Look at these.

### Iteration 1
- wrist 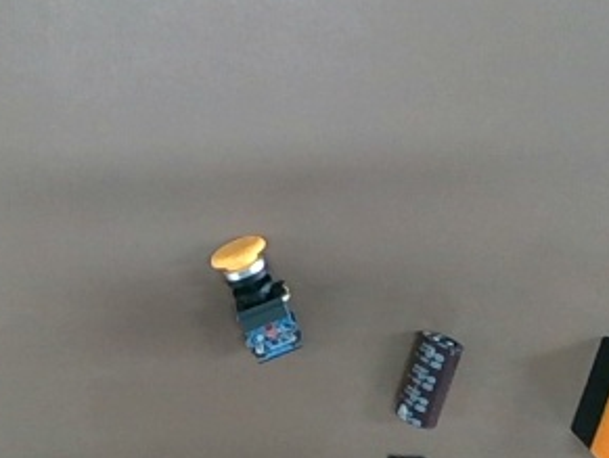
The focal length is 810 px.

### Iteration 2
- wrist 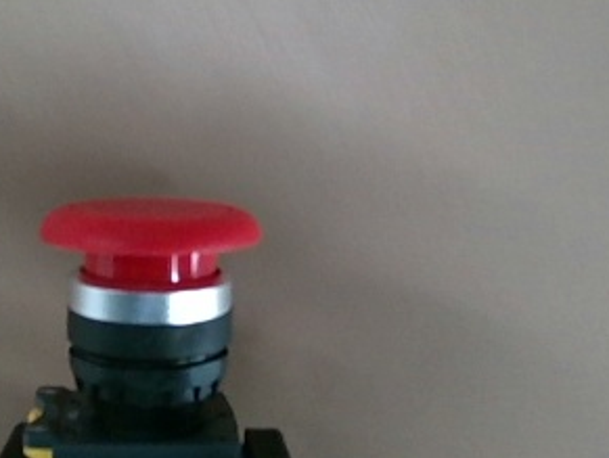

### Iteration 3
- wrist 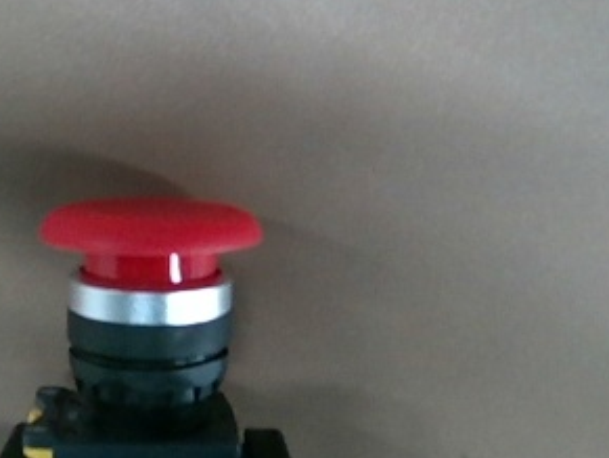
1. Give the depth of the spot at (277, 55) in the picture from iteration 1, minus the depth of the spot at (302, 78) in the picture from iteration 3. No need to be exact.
38cm.
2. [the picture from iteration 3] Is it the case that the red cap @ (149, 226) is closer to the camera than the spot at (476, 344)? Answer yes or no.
Yes.
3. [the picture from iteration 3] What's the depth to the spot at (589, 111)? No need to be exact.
16cm.
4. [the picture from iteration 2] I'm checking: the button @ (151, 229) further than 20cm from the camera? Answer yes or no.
No.
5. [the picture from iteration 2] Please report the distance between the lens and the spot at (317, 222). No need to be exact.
21cm.
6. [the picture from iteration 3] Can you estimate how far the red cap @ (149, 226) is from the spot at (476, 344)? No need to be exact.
8cm.
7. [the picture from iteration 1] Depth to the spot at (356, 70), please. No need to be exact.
55cm.
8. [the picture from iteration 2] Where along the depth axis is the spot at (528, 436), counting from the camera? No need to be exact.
23cm.
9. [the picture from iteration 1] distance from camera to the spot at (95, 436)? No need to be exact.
58cm.
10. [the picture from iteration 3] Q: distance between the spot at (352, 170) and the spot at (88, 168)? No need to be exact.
5cm.
